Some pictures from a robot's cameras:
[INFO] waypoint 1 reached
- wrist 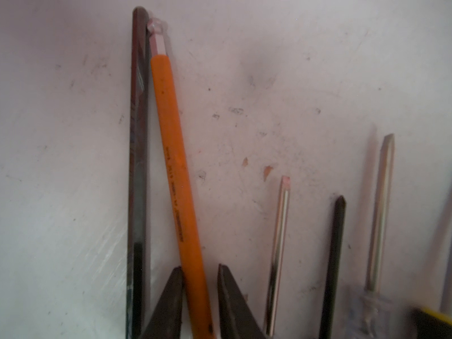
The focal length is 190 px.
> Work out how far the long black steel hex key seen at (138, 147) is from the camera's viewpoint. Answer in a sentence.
The estimated depth of the long black steel hex key seen at (138, 147) from the camera is 9.4 cm.
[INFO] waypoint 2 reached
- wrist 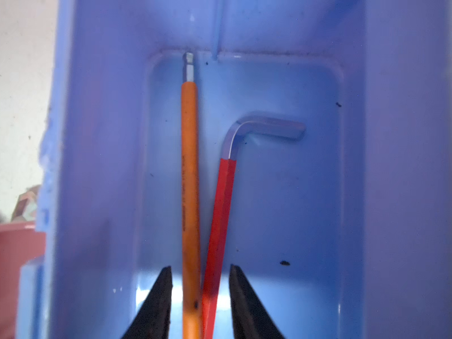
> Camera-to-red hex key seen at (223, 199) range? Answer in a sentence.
The red hex key seen at (223, 199) appears at a camera distance of 12.2 cm.
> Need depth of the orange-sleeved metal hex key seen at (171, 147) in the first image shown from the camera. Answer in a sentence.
Along the camera's viewing axis, the orange-sleeved metal hex key seen at (171, 147) in the first image shown is 9.1 cm out.
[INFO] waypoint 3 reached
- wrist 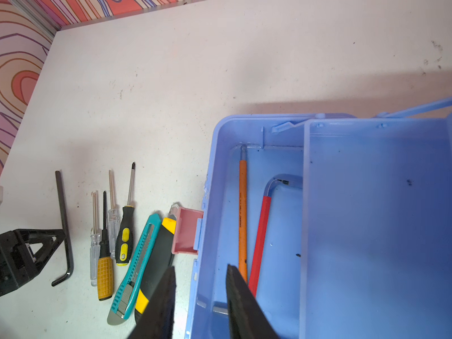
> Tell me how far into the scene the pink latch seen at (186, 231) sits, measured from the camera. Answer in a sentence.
Along the camera's viewing axis, the pink latch seen at (186, 231) is 22.0 cm out.
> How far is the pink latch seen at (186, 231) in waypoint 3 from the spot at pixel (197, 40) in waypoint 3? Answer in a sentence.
The segment joining the pink latch seen at (186, 231) in waypoint 3 and the spot at pixel (197, 40) in waypoint 3 has a length of 34.7 cm.
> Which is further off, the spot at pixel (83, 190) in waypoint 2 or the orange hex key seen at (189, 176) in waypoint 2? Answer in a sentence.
In terms of distance to the camera, between the spot at pixel (83, 190) in waypoint 2 and the orange hex key seen at (189, 176) in waypoint 2 the larger belongs to the orange hex key seen at (189, 176) in waypoint 2.
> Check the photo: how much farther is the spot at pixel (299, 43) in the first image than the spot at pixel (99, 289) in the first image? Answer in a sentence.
The spot at pixel (299, 43) in the first image is farther from the camera than the spot at pixel (99, 289) in the first image by 2.2 cm.
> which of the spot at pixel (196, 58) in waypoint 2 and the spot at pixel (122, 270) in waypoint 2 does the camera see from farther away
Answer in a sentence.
Between the spot at pixel (196, 58) in waypoint 2 and the spot at pixel (122, 270) in waypoint 2, the greater distance from the camera belongs to the spot at pixel (196, 58) in waypoint 2.
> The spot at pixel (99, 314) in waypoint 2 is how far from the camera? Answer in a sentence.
The distance from the camera to the spot at pixel (99, 314) in waypoint 2 is 8.0 cm.
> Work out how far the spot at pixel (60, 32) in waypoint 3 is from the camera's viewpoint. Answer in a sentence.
The camera is separated from the spot at pixel (60, 32) in waypoint 3 by 48.2 cm.
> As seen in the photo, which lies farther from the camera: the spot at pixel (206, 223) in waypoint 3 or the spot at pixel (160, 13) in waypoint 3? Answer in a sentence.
Out of the spot at pixel (206, 223) in waypoint 3 and the spot at pixel (160, 13) in waypoint 3, the one further from the camera is the spot at pixel (160, 13) in waypoint 3.
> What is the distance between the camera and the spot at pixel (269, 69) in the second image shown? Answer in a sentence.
The spot at pixel (269, 69) in the second image shown sits 13.7 cm from the camera.
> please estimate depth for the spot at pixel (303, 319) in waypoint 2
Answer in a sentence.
The camera sees the spot at pixel (303, 319) in waypoint 2 at a depth of 13.4 cm.
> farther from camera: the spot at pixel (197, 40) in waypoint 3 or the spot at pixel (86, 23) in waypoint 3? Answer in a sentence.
For the spot at pixel (197, 40) in waypoint 3 versus the spot at pixel (86, 23) in waypoint 3, the deeper object is the spot at pixel (86, 23) in waypoint 3.
